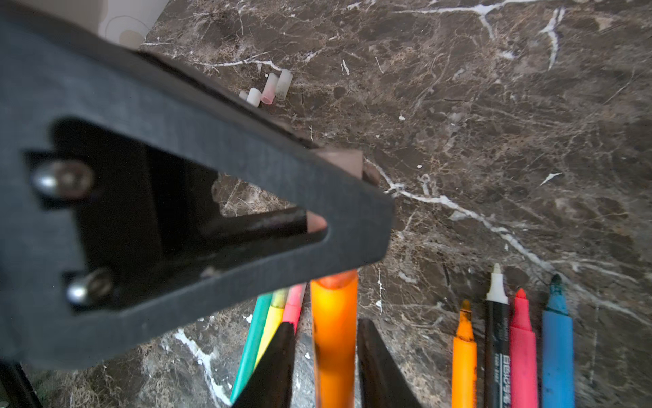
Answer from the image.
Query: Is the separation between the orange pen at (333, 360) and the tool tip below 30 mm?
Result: yep
